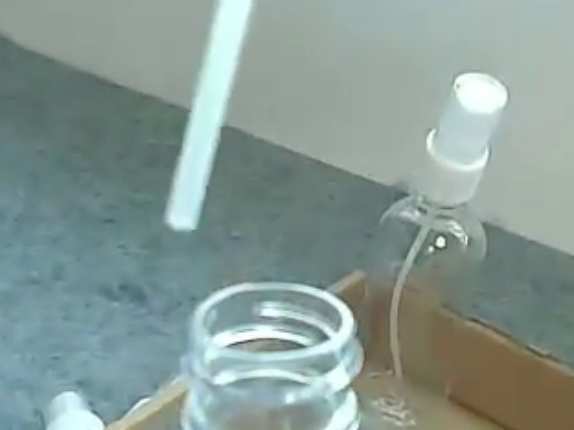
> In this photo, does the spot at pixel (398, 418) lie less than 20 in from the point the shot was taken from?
yes
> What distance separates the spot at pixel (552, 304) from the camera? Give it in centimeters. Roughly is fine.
The depth is 43 cm.
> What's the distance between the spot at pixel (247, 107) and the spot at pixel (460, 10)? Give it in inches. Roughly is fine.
I get 7 in.
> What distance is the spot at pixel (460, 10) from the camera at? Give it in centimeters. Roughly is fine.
The depth is 47 cm.
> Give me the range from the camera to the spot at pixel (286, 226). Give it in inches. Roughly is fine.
Looks like 19 in.
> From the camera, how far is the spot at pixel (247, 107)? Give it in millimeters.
583 mm from the camera.
